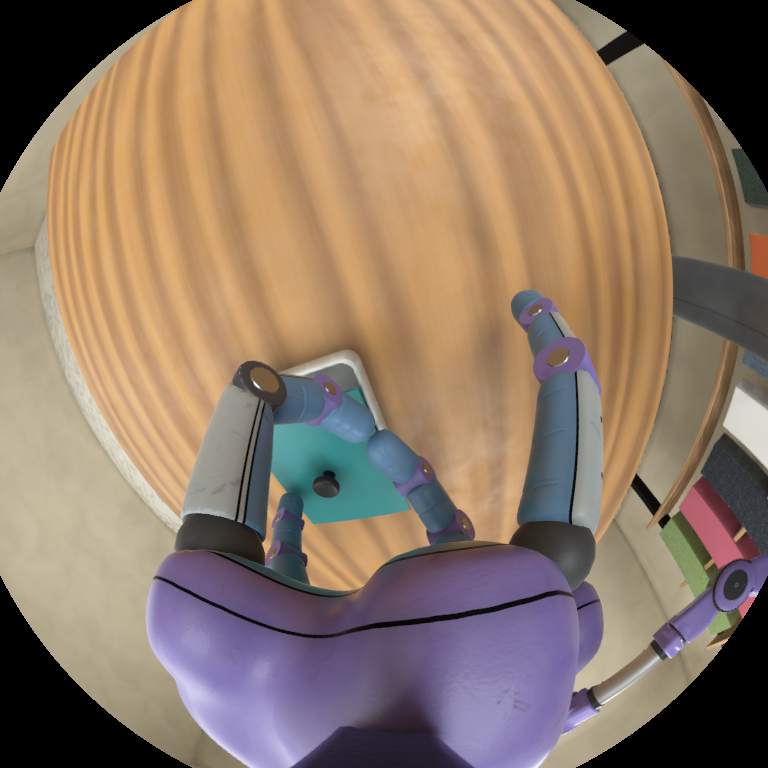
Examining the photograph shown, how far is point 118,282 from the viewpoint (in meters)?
0.149

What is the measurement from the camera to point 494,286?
163 mm

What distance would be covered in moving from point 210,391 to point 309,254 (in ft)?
0.499

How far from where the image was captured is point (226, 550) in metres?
0.040

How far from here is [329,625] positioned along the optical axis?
0.094 ft

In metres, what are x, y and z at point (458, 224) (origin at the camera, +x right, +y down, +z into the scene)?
(0.050, -0.106, 0.145)

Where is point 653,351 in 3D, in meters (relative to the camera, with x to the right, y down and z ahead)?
(0.304, -0.037, 0.176)

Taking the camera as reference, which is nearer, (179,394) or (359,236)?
(359,236)

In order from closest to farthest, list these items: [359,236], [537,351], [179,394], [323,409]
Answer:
[537,351], [323,409], [359,236], [179,394]

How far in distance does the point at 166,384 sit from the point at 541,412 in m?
0.300

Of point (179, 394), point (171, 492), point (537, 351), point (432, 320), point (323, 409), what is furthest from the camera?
point (171, 492)

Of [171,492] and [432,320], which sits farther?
[171,492]

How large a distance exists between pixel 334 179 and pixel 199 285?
13.1cm

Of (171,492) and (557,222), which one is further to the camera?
(171,492)

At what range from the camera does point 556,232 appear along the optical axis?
141 millimetres

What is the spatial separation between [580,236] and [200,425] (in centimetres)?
38.9

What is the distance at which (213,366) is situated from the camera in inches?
7.51

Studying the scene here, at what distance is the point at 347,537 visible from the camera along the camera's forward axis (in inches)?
11.51

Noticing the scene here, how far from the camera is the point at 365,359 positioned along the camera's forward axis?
0.188 m

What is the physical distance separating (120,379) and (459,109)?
0.430 metres

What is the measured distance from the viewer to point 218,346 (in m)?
0.183

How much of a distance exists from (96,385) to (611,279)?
0.616 m

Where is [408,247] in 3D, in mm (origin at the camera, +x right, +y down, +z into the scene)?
(16, -90, 153)
